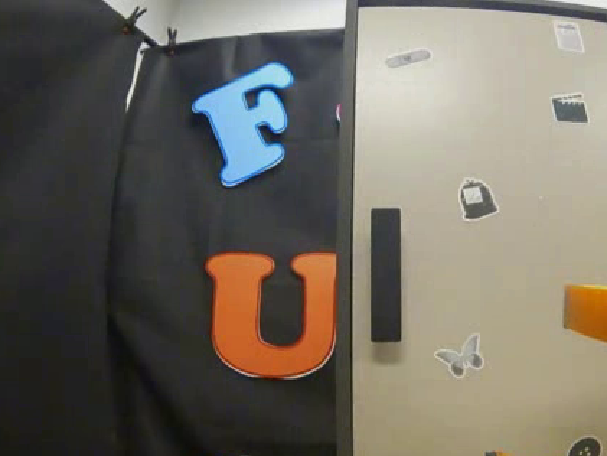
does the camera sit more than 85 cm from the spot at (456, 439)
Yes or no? no
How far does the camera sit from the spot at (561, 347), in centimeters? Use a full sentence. Relative to the camera, the spot at (561, 347) sits at a depth of 40.4 cm.
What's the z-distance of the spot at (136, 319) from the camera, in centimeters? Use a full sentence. Measured from the camera, the spot at (136, 319) is 94.4 cm away.
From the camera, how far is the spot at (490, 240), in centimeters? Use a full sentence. The spot at (490, 240) lies at roughly 44.5 cm from the camera.
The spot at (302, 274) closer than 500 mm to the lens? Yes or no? no
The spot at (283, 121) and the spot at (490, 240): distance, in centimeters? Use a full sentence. Between the spot at (283, 121) and the spot at (490, 240), the distance is 74.2 cm.
